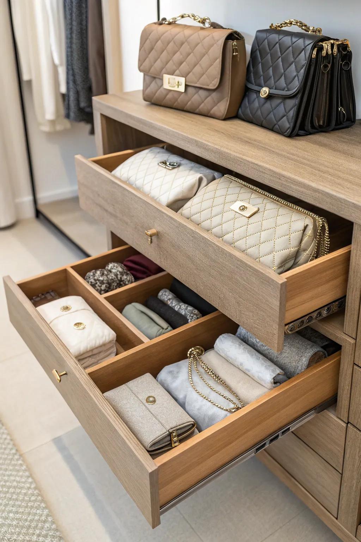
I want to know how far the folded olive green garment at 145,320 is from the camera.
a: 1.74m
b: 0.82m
a
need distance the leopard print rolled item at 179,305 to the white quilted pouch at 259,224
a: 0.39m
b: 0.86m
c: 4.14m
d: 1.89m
a
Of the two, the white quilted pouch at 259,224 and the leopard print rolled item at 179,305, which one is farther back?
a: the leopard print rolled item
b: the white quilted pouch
a
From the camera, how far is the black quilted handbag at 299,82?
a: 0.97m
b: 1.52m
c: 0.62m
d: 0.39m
b
